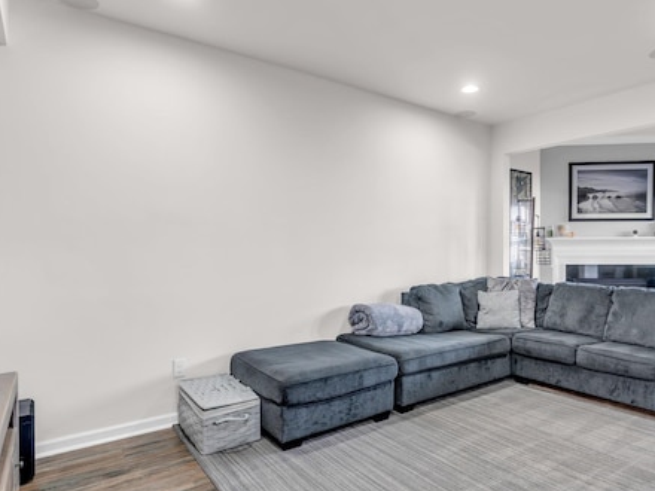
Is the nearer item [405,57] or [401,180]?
[405,57]

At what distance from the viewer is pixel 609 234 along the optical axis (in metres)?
5.98

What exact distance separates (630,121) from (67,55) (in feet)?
14.8

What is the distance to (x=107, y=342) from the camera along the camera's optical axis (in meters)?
3.00

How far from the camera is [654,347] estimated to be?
339cm

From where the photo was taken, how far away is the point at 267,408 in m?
2.87

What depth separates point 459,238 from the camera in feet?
16.5

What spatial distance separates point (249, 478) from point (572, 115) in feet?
14.6

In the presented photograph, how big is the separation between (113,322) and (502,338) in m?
3.08

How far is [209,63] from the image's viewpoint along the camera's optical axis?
3.39 metres

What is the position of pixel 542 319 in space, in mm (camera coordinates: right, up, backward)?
(2146, -733, -4292)

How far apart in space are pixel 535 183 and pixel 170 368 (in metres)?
5.14

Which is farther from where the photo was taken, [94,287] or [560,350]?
[560,350]

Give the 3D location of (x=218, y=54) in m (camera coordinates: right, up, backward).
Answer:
(-0.78, 1.39, -3.43)

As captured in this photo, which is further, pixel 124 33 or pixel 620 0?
pixel 124 33

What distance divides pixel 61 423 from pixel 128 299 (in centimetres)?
81

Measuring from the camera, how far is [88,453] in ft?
9.27

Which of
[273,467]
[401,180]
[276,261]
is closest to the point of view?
[273,467]

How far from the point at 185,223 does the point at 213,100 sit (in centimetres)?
93

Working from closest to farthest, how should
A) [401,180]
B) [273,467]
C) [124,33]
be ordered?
[273,467] → [124,33] → [401,180]

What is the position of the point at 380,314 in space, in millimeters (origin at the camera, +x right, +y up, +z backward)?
(461, -590, -3807)

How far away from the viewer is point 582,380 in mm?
3476

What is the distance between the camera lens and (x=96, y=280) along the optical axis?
2.98 meters
